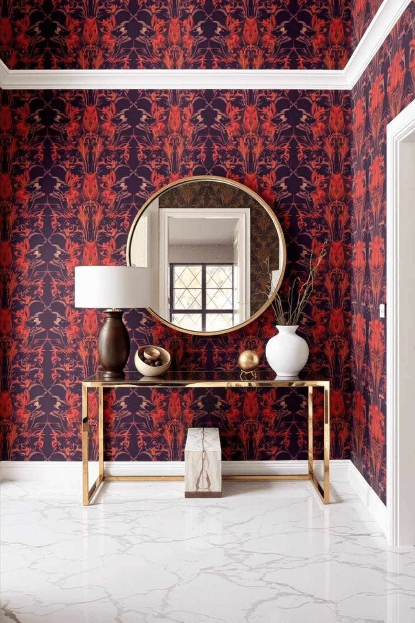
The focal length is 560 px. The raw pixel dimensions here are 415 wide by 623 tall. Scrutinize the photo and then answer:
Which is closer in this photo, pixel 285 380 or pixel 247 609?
pixel 247 609

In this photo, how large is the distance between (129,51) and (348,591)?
3.20m

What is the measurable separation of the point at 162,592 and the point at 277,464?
5.04ft

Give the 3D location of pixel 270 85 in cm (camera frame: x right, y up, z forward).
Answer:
(40, 142, 351)

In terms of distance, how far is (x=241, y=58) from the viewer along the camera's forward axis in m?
3.50

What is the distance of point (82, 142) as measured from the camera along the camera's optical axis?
3.54 m

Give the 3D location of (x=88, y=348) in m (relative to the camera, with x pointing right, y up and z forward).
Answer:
(-0.77, -0.24, 3.57)

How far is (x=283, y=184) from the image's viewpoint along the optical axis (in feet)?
11.6

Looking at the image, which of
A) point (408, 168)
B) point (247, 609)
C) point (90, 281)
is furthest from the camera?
point (90, 281)

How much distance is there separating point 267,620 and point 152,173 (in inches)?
101

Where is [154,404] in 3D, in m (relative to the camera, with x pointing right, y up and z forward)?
(-0.34, -0.60, 3.58)

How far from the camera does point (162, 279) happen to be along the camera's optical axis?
348cm

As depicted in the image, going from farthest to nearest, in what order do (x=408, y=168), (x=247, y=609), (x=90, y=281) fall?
(x=90, y=281) → (x=408, y=168) → (x=247, y=609)

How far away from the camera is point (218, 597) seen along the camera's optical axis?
2.14m

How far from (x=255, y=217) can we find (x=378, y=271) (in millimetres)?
897

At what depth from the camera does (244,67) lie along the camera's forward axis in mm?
3504

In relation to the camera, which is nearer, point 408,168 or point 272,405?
point 408,168

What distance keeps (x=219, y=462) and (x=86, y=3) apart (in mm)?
2937

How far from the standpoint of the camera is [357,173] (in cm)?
336

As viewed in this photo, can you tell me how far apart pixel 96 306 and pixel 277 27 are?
210 cm

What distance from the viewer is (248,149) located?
3.53 metres

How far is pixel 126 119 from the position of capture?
139 inches

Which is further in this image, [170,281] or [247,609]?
[170,281]
